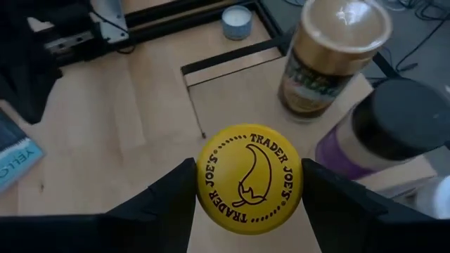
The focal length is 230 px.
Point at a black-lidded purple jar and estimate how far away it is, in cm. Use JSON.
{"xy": [394, 126], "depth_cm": 11.6}
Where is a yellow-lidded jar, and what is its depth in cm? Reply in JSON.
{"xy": [248, 177], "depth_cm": 8.9}
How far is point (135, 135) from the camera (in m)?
0.399
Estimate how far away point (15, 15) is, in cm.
23.5
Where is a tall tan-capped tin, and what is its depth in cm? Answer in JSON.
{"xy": [331, 60], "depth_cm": 14.6}
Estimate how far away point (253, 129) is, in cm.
9.4
